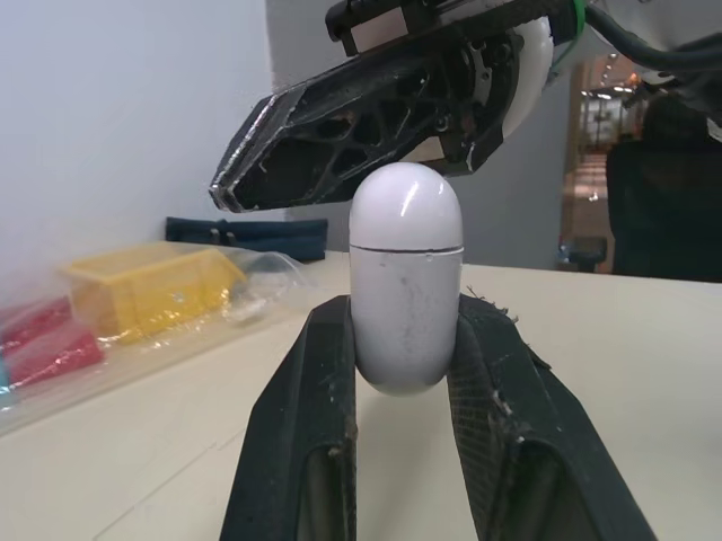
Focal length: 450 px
> i need the depth for point (354, 284)
(Unit: inches) Round it. Tell me briefly.
It's roughly 3 in from the lens.
> Tell me how far it is between point (354, 284) and point (504, 340). (Unit: inches) Round it. Tell me briefly.
About 1 in apart.
> How far back from the lens is point (504, 340)? (Unit: inches) Round it. Tell me briefly.
3 in, roughly.
> Is point (529, 60) less than 7 in from the camera?
yes
> In terms of depth, which comes first from the camera: point (389, 16) or point (318, 393)? Tell me briefly.
I'd say point (318, 393).
> Depth estimate for point (422, 303), please. (Unit: inches) Round it. Tell me briefly.
Maybe 3 in.
> What's the z-distance of point (386, 250) from the camera? (Unit: inches) Round it. Tell me briefly.
It's roughly 3 in from the lens.
